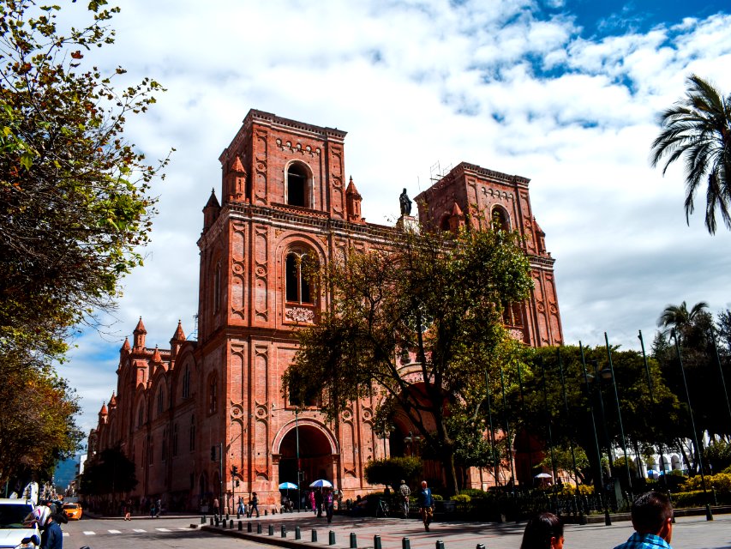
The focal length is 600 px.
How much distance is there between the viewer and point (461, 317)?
2235 centimetres

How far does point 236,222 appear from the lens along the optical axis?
36372 millimetres

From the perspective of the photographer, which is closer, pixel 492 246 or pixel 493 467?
pixel 492 246

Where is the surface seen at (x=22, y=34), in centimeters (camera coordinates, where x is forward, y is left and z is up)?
(1007, 572, 400)

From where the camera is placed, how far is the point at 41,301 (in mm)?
13041

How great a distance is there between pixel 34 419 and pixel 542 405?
2475 centimetres

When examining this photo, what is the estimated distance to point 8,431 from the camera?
3257cm

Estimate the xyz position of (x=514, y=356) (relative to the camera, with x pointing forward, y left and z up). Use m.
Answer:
(23.81, -5.90, -3.24)

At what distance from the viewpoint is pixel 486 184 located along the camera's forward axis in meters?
48.3

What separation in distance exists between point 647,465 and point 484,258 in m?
45.8

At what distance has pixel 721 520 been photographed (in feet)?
52.3

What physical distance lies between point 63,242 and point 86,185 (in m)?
1.16

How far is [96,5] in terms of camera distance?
10.3 meters

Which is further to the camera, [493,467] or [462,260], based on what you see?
[493,467]

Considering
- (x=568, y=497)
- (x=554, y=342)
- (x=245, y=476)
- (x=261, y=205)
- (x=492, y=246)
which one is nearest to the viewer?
(x=568, y=497)

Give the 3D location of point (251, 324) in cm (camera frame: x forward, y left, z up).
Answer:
(3459, 654, -288)

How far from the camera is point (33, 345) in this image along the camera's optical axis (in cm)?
1635

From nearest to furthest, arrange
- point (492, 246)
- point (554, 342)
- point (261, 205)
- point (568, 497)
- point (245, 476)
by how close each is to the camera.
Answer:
point (568, 497)
point (492, 246)
point (245, 476)
point (261, 205)
point (554, 342)

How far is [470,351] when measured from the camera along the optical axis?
22.9 m

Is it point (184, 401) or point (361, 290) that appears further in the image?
point (184, 401)

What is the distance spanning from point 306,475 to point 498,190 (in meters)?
26.6

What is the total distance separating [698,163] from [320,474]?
25.4 meters

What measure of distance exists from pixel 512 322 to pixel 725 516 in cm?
2280
